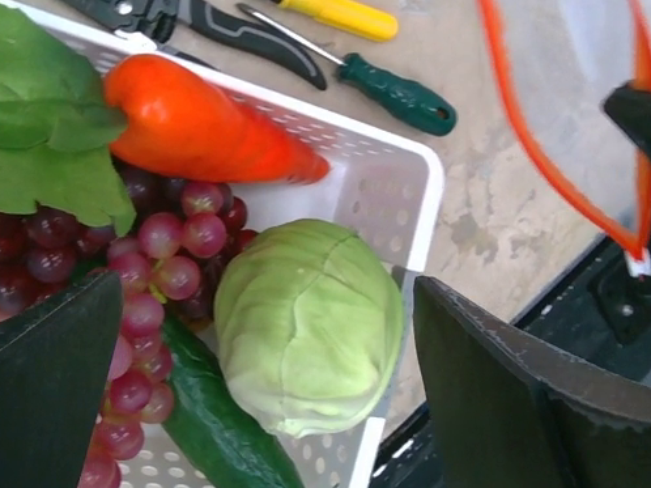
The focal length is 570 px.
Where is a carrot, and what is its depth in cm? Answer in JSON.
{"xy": [199, 136], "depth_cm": 21.9}
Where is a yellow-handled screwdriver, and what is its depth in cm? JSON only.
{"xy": [333, 11], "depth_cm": 34.5}
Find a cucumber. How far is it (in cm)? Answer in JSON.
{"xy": [218, 436], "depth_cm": 26.3}
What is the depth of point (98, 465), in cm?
23.4
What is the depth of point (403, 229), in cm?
30.5
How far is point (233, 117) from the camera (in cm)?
23.9
